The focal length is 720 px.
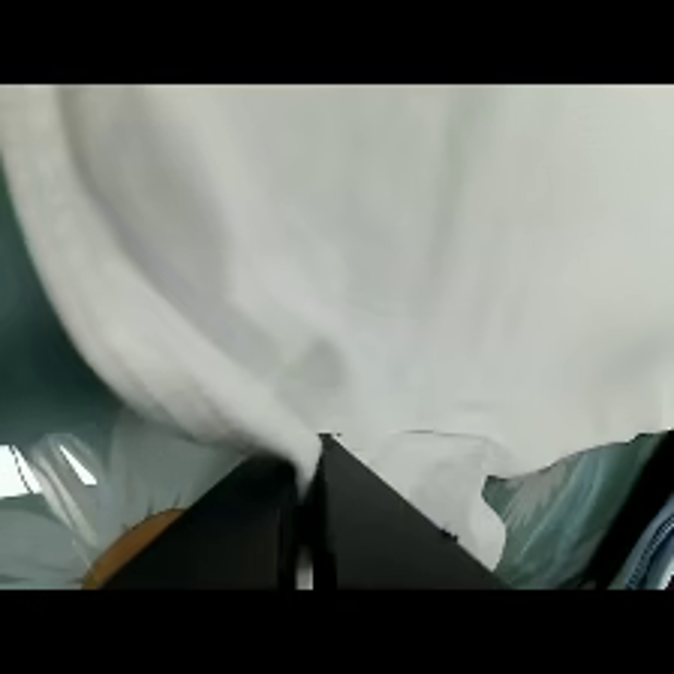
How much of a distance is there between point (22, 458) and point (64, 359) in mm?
23

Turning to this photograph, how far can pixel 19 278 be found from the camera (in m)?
0.131

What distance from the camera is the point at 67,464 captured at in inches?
6.17

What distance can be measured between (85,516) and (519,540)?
1.199 feet

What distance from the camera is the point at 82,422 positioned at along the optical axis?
155 millimetres

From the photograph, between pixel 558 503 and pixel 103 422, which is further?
pixel 558 503

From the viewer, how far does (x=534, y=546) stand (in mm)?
502

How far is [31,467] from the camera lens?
15.0 centimetres

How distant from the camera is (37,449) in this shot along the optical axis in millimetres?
149

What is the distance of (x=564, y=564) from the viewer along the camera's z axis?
1.944 feet

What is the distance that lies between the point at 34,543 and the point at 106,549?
0.068ft

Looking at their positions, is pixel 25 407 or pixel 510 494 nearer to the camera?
pixel 25 407

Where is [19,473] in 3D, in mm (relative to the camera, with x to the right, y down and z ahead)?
(-60, 26, 148)

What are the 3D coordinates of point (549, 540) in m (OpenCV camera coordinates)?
(0.170, 0.139, 0.524)

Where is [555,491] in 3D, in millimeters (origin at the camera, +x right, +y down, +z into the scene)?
(160, 96, 481)

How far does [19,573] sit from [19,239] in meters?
0.076

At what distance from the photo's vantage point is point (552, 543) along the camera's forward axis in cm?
53.4

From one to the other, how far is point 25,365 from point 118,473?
0.040 m

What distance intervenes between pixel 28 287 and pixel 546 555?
495mm

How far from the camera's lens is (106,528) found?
0.565 feet

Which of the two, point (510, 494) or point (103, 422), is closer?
point (103, 422)
